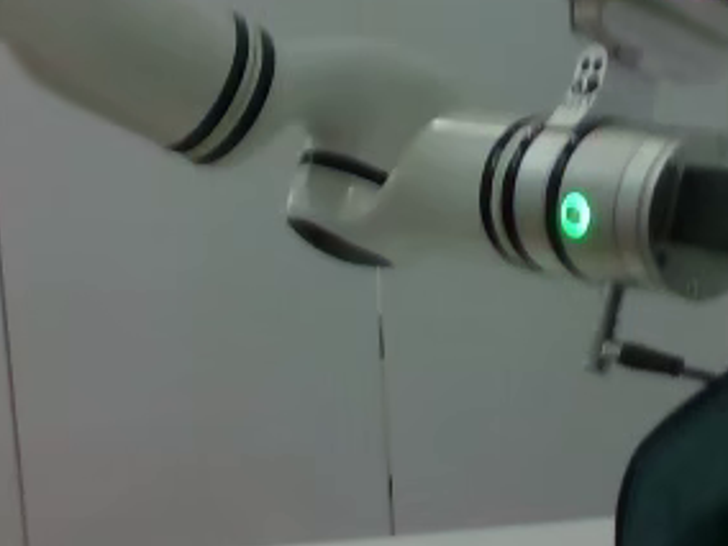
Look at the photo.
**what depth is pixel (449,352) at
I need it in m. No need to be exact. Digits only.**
1.6

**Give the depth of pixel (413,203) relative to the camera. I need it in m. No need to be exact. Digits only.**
0.6

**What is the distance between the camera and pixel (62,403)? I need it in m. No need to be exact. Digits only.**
1.6

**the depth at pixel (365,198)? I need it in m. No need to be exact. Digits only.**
0.6

